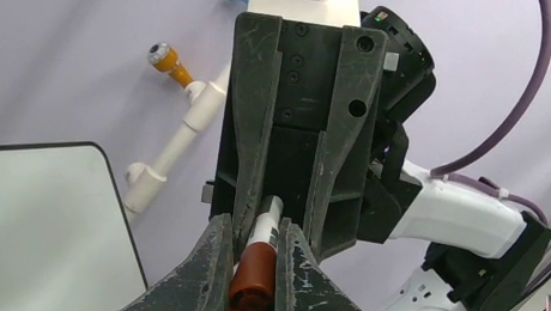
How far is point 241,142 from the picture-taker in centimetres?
21.2

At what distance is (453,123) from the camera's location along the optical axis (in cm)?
84.3

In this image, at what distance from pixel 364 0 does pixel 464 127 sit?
26.2cm

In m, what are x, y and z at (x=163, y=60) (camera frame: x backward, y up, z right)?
(-0.737, 0.134, -0.158)

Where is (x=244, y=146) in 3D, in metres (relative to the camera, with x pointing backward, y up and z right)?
(-0.211, 0.004, -0.012)

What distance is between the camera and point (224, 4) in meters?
0.78

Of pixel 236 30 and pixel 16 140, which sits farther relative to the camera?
pixel 16 140

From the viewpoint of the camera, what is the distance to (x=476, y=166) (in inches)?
33.97

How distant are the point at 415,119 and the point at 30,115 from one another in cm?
61.9

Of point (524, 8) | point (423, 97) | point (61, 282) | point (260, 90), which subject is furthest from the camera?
point (524, 8)

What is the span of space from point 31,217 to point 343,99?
403 mm

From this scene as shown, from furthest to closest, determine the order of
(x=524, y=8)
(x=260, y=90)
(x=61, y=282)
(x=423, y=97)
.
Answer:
(x=524, y=8), (x=61, y=282), (x=423, y=97), (x=260, y=90)

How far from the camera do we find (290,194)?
24.1 cm

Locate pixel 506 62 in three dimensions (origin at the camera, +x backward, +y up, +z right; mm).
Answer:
(-820, 148, 368)

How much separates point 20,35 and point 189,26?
0.862 feet

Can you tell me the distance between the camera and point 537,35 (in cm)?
81.1

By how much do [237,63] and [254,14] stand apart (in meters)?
0.03

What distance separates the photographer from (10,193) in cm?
49.5

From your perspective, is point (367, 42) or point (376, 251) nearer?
point (367, 42)

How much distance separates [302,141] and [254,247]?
0.13 metres

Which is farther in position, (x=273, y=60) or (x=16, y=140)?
(x=16, y=140)

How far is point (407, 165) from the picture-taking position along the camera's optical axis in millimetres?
440

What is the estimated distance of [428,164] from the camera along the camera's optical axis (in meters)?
0.86
